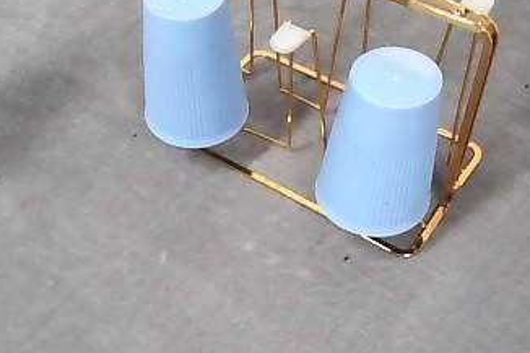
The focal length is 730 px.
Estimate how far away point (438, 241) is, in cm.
55.1
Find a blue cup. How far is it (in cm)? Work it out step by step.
Position in the image: (197, 106)
Edges: (143, 60), (237, 56)
Size in pixels = √((237 - 143)² + (60 - 56)²) = 94 px
Physical size ≈ 6.4 cm
Distance from the camera = focal length × physical size / size in pixels = 730 × 6.4 / 94 = 49.7 cm
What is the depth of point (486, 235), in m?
0.551
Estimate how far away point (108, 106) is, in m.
0.641
